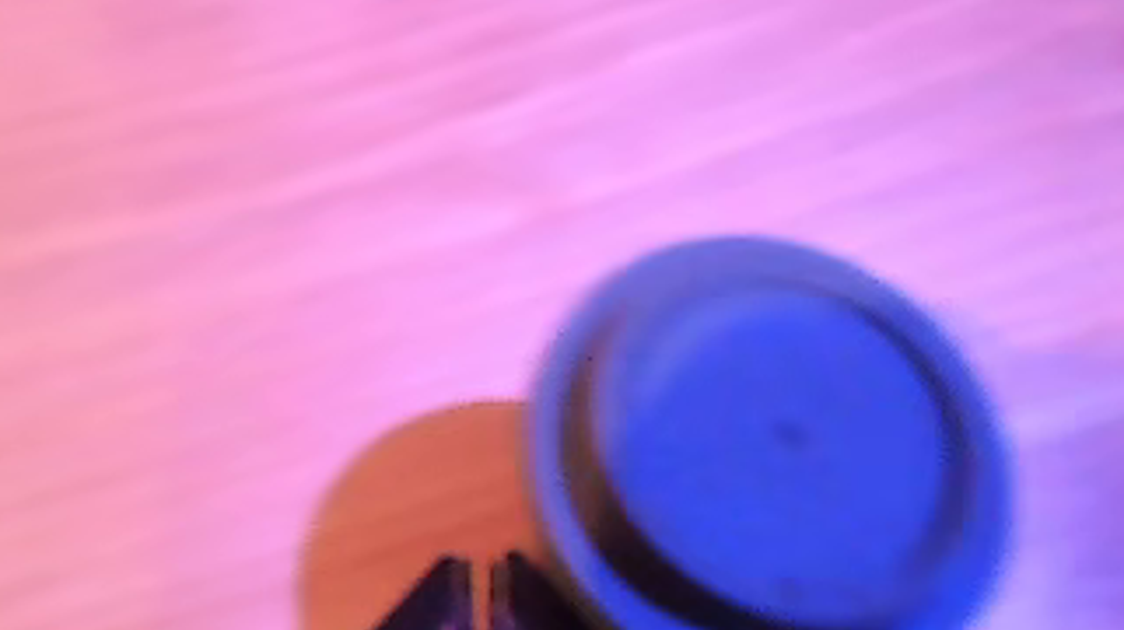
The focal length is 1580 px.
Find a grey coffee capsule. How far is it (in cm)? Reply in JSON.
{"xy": [779, 463], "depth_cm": 11.6}
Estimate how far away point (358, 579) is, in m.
0.16
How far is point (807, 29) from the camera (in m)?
0.19
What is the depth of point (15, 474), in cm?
15.7
